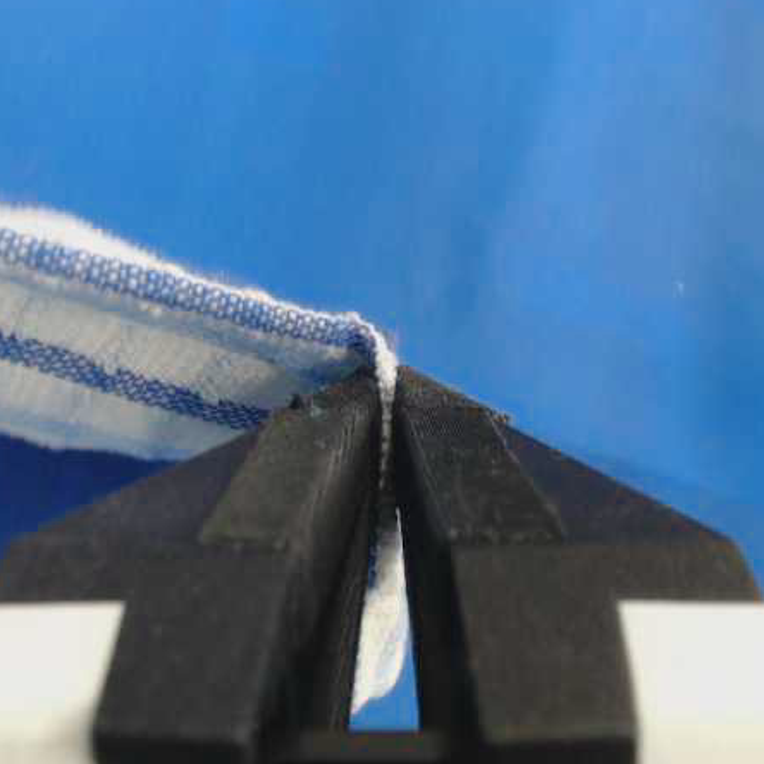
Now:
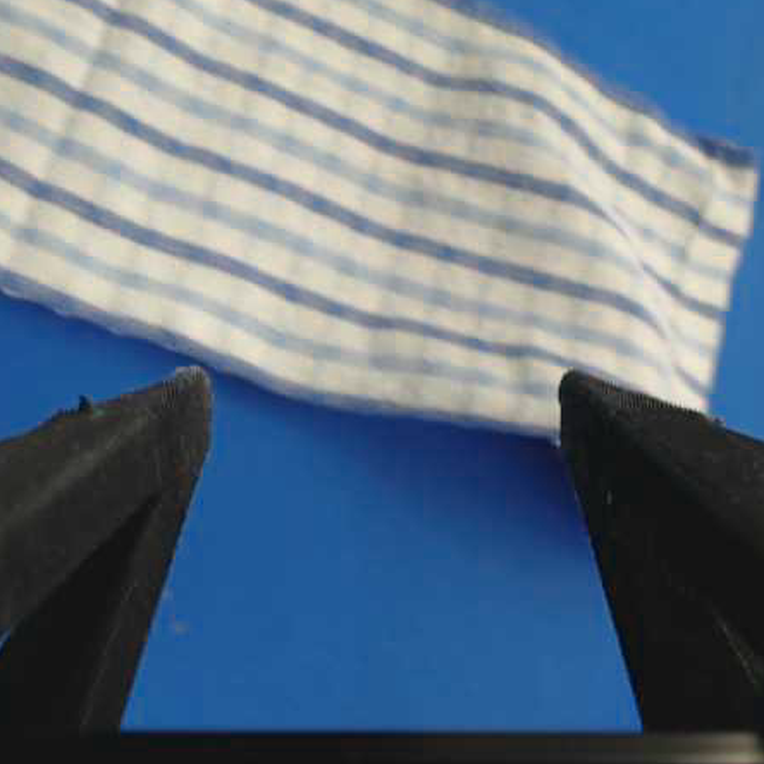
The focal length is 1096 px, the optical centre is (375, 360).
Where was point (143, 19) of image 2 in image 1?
out of view
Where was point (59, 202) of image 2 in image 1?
out of view
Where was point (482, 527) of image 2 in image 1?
out of view
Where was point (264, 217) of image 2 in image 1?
out of view
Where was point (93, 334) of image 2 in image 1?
out of view
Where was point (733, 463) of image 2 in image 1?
on the gripper
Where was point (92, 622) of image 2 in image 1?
on the gripper
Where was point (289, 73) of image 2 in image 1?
out of view
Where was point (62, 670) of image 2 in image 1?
on the gripper
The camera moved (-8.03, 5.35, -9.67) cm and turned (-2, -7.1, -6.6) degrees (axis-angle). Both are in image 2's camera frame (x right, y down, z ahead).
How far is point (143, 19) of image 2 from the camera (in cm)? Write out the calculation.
Match in image 1: out of view, so can't triangulate
Estimated depth ≈ 30.0 cm
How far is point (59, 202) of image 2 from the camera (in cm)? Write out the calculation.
Match in image 1: out of view, so can't triangulate
Estimated depth ≈ 28.4 cm
